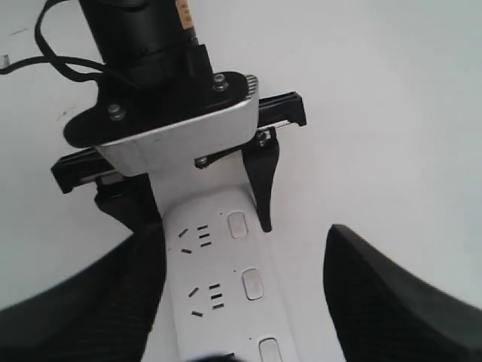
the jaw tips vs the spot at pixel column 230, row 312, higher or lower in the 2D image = Higher
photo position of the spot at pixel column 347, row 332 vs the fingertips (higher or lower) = Lower
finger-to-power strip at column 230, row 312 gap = 0.138 m
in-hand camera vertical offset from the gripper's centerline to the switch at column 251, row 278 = Down 0.086 m
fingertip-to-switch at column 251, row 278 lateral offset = Right 0.008 m
